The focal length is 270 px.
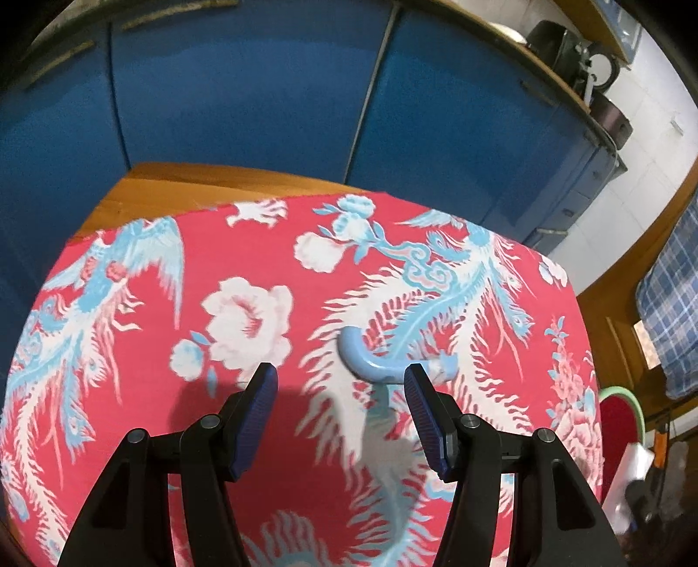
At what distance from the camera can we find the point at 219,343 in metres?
0.148

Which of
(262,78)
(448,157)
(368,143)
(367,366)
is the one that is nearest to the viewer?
(367,366)

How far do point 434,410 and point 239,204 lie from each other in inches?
8.27

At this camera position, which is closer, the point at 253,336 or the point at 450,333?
the point at 253,336

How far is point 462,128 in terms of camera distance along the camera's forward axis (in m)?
0.410

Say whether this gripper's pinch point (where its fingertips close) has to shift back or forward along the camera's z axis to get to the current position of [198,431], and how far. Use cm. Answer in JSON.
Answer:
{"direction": "back", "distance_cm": 6.4}

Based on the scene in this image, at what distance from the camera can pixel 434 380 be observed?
14.4 cm

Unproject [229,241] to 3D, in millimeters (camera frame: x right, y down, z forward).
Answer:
(-86, -43, 188)

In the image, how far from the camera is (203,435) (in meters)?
0.066

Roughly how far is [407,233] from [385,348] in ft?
0.366

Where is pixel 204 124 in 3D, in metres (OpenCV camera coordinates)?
(-0.197, -0.248, 0.285)

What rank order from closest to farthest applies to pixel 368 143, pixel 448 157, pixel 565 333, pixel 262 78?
pixel 565 333, pixel 262 78, pixel 368 143, pixel 448 157

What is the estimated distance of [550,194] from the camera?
0.668m

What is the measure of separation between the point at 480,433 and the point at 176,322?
170 mm

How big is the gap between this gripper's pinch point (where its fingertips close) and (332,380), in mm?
24

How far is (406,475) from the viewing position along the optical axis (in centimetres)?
12.7

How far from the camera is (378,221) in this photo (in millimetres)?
228

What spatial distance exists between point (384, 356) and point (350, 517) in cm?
10.0

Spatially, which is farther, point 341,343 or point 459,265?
point 459,265

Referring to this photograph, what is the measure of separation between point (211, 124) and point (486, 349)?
1.399ft

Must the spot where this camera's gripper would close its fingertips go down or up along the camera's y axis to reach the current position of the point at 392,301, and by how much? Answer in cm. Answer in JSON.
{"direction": "up", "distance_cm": 3.3}

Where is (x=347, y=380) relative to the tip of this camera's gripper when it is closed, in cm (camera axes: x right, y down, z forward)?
(0.2, 1.3, 2.1)

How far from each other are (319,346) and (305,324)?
1.7 centimetres

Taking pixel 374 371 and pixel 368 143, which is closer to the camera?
pixel 374 371

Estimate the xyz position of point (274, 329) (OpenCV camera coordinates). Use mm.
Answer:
(-42, 18, 160)

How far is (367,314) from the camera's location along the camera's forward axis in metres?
0.178

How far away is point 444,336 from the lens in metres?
0.181
